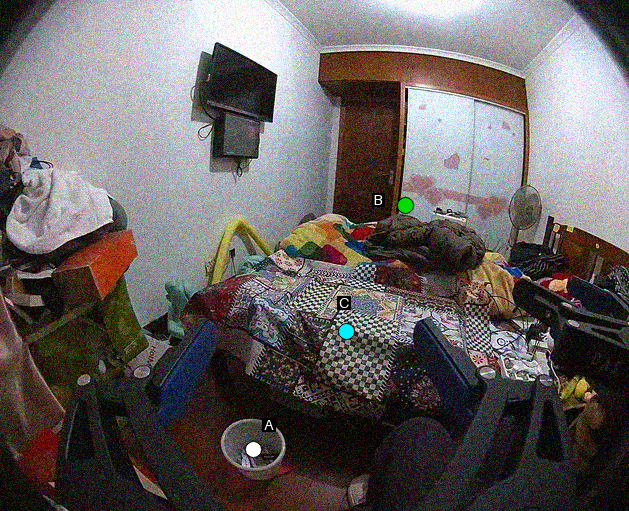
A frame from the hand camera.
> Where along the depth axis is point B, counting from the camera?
99 inches
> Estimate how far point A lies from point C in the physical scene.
21 inches
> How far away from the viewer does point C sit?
25 inches
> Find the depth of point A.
23 inches
